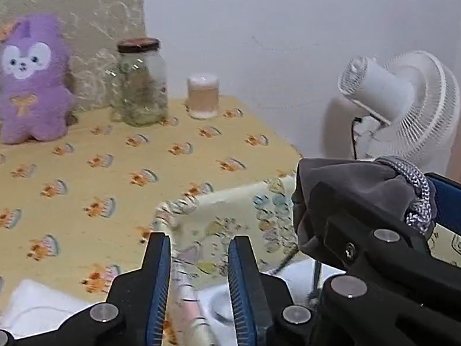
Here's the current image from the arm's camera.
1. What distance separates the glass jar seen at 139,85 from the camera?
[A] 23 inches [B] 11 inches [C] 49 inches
A
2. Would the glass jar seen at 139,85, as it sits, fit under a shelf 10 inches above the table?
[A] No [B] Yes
B
